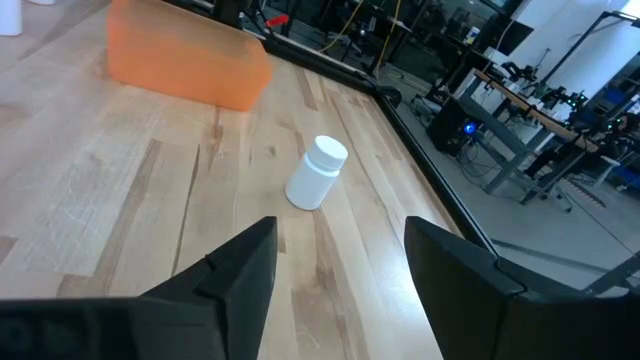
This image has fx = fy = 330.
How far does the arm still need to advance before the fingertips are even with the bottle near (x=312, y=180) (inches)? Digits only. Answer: 7.9
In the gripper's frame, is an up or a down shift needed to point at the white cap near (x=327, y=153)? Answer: down
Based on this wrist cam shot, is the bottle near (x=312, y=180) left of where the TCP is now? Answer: yep
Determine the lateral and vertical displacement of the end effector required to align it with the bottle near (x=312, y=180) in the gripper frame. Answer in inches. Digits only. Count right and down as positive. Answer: (-0.6, 2.3)
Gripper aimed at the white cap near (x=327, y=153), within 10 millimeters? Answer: nope
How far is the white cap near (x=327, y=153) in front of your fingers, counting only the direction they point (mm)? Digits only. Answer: 195
